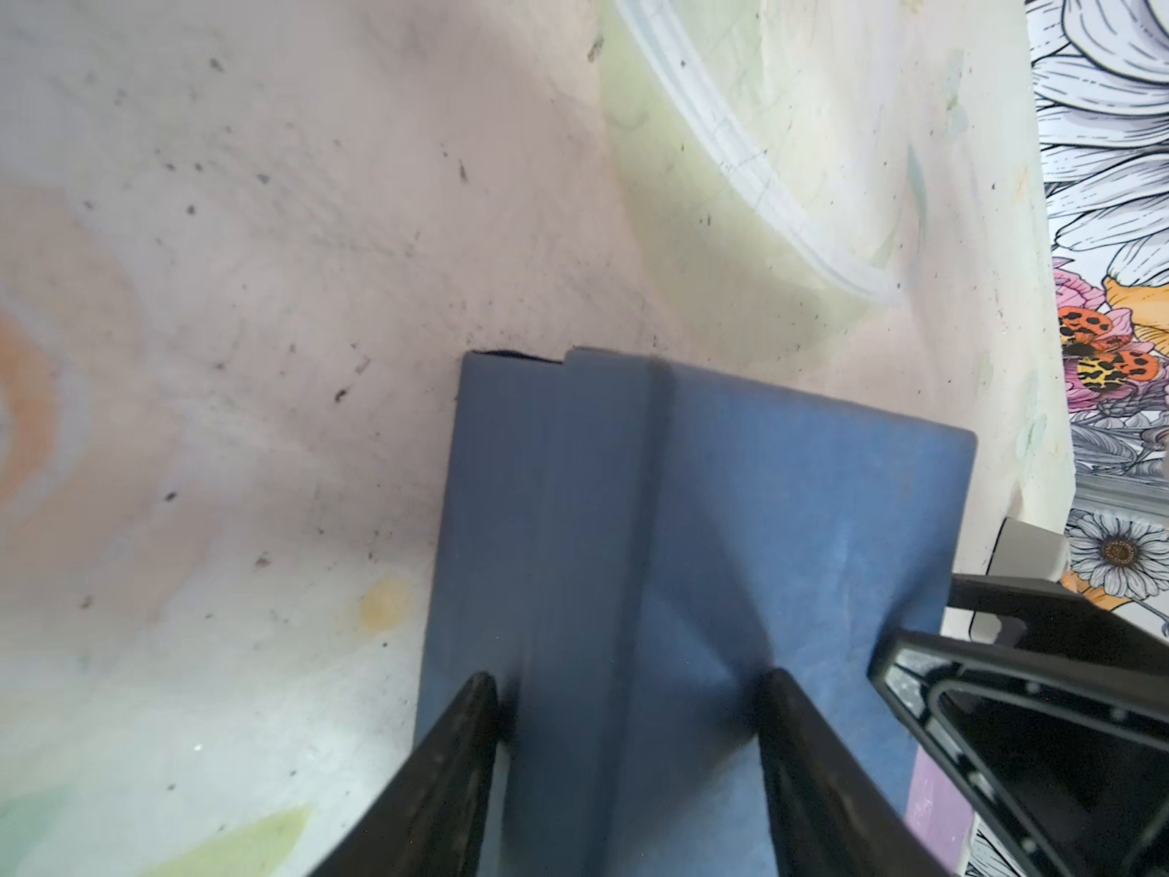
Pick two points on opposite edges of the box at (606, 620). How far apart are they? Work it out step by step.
True size ≈ 10.9 cm
Edges: (431, 597), (871, 656)
Size in pixels = √((871 - 431)² + (656 - 597)²) = 444 px
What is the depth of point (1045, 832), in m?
0.116
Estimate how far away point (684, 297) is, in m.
0.167
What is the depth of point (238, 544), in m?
0.098
